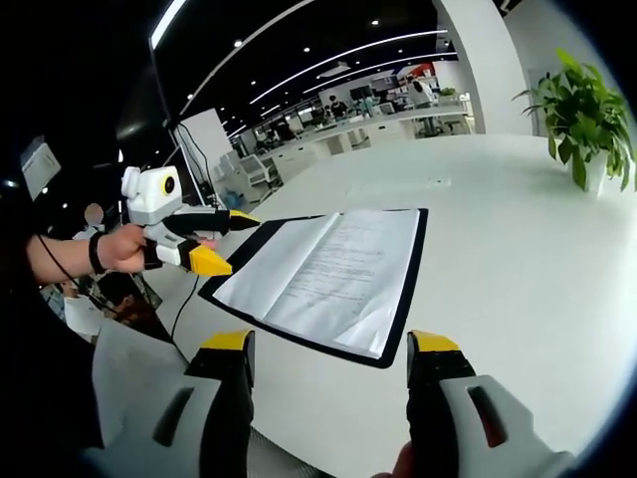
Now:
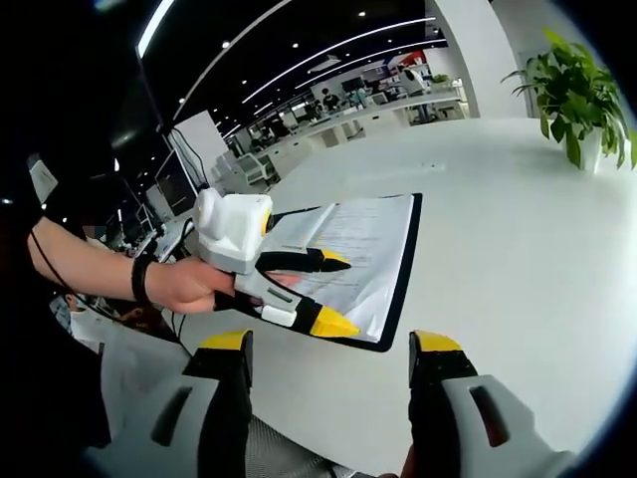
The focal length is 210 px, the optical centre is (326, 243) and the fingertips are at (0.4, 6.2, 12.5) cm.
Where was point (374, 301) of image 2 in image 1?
[377, 317]
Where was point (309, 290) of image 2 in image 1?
[310, 301]
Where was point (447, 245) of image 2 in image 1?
[451, 263]
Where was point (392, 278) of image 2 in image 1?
[396, 294]
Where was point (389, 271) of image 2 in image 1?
[393, 287]
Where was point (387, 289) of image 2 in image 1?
[390, 305]
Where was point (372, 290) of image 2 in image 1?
[376, 306]
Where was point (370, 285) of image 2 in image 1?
[373, 301]
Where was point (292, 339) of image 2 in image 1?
[293, 349]
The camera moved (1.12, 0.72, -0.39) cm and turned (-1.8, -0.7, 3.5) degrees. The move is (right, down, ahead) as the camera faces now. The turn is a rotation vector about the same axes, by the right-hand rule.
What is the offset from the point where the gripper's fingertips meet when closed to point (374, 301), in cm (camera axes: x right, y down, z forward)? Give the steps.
In image 1: (377, 317)
Lens distortion: small
Corrected for the turn = (377, 317) rotated by (1.8, 0.7, -3.5) degrees = (383, 307)
Disparity in x = 383 - 374 = 9 px, too small to triangulate
Depth ≈ 23.6 cm
Right of the camera ≈ 5.6 cm
Down from the camera ≈ 6.8 cm
From the fingertips = (right, down, depth) - fingertips = (5.6, 6.8, 23.6) - (0.4, 6.2, 12.5) = (5.2, 0.6, 11.1) cm
Between the fingers? no
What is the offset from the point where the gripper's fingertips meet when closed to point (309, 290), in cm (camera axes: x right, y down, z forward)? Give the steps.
In image 1: (310, 301)
Lens distortion: small
Corrected for the turn = (310, 301) rotated by (1.8, 0.7, -3.5) degrees = (316, 295)
Disparity in x = 316 - 309 = 7 px, too small to triangulate
Depth ≈ 30.2 cm
Right of the camera ≈ -2.6 cm
Down from the camera ≈ 6.9 cm
From the fingertips = (right, down, depth) - fingertips = (-2.6, 6.9, 30.2) - (0.4, 6.2, 12.5) = (-3.0, 0.7, 17.7) cm
Between the fingers? no
